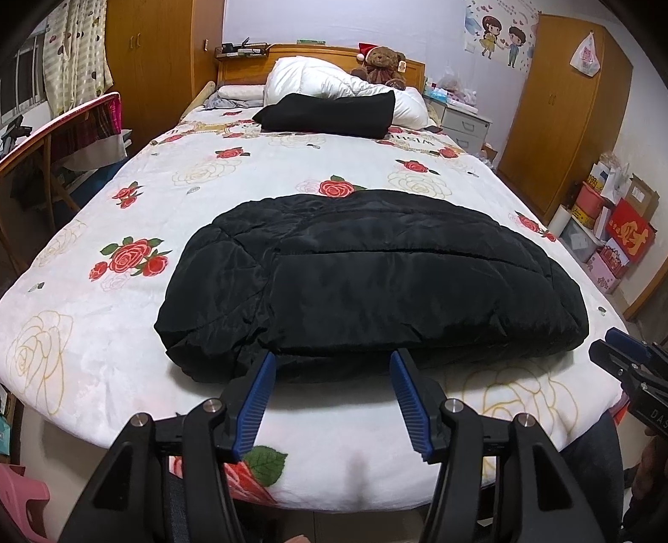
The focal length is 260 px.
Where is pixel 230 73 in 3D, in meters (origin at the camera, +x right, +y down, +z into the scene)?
(-0.704, -1.390, 1.321)

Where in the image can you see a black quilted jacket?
[369, 283]

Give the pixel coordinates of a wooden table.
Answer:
[46, 135]

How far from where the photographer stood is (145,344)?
232mm

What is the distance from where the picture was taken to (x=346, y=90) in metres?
1.046

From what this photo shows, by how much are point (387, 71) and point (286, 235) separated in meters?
1.696

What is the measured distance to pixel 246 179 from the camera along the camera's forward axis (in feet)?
1.882

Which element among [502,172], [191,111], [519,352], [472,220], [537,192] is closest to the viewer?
[519,352]

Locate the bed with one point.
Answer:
(102, 355)

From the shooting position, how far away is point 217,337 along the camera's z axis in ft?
0.550

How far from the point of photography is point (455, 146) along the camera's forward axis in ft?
3.608

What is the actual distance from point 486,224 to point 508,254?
0.053 m

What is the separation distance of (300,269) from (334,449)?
14.1 cm

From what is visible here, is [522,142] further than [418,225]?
Yes

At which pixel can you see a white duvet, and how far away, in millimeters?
[318, 80], 1030 millimeters

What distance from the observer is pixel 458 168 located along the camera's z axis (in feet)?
2.803

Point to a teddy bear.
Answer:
[382, 63]

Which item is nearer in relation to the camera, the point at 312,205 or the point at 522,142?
the point at 312,205

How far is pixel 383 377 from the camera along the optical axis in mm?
209

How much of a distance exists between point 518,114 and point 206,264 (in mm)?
2663

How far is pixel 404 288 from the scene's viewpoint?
0.181 meters

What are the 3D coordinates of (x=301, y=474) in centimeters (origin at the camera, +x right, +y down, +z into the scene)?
(-2.4, 14.8, 14.8)
